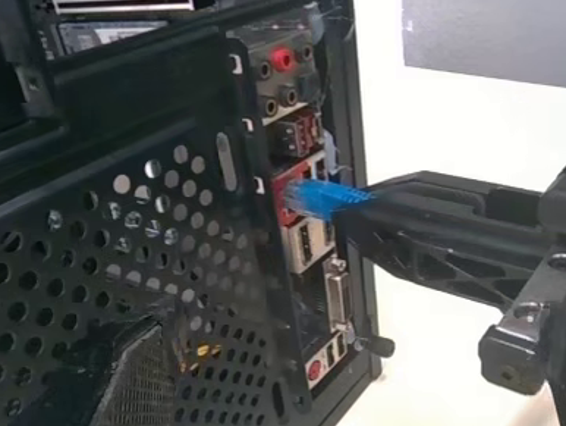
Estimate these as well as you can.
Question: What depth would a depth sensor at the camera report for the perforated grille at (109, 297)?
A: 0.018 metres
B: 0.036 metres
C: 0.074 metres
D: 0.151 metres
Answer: D: 0.151 metres

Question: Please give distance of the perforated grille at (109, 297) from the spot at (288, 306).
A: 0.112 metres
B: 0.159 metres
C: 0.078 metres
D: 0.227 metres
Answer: C: 0.078 metres

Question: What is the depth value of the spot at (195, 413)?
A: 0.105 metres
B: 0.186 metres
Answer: B: 0.186 metres

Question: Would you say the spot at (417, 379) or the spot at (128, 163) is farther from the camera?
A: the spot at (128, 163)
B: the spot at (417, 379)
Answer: B: the spot at (417, 379)

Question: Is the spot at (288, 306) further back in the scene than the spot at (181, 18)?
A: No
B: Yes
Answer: B: Yes

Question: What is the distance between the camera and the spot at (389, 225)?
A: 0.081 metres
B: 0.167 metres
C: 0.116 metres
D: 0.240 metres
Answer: B: 0.167 metres

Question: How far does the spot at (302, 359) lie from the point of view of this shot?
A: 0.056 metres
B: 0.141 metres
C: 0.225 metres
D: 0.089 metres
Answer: C: 0.225 metres

